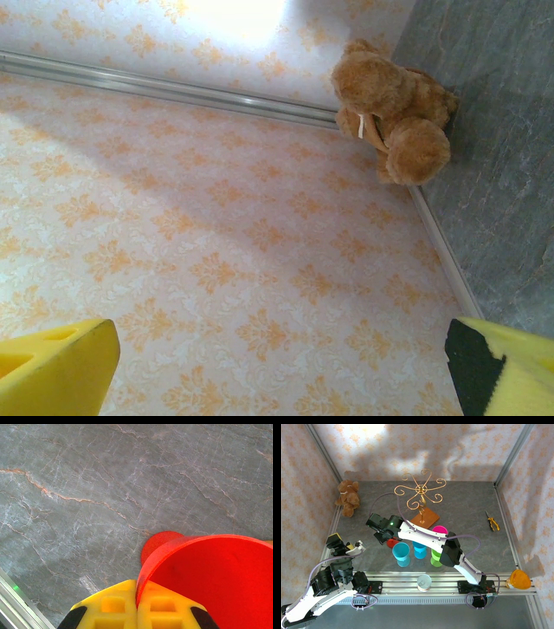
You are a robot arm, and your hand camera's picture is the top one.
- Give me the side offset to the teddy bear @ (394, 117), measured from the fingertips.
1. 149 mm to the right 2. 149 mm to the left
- 1
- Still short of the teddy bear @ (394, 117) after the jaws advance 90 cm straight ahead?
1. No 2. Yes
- 1
